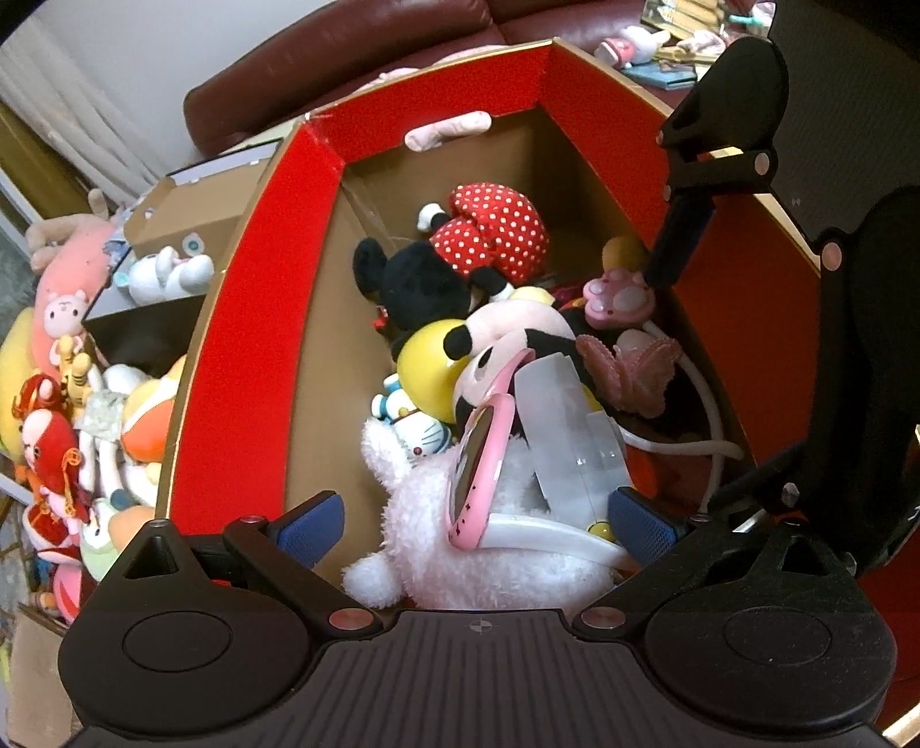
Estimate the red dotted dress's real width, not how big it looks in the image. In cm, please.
approximately 10.3 cm
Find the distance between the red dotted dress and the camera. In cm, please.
approximately 38.3 cm
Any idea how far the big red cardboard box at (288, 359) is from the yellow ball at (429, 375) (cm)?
approximately 12.9 cm
